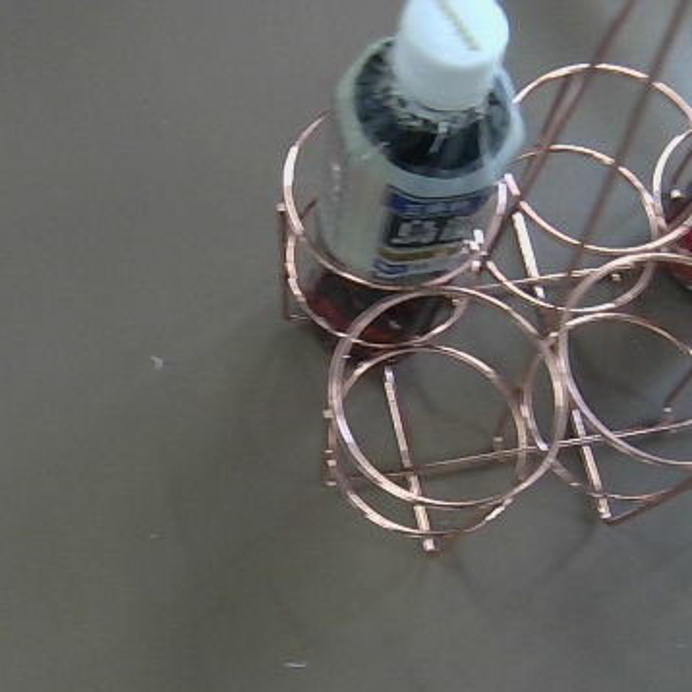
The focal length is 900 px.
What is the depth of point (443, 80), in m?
0.25
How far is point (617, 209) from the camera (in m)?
0.48
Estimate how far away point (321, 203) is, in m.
0.34
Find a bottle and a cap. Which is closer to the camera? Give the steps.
Bottle: at (426, 120), depth ≈ 27.0 cm
Cap: at (447, 53), depth ≈ 24.5 cm
Comparison: 24.5 < 27.0
Closer to the camera: cap
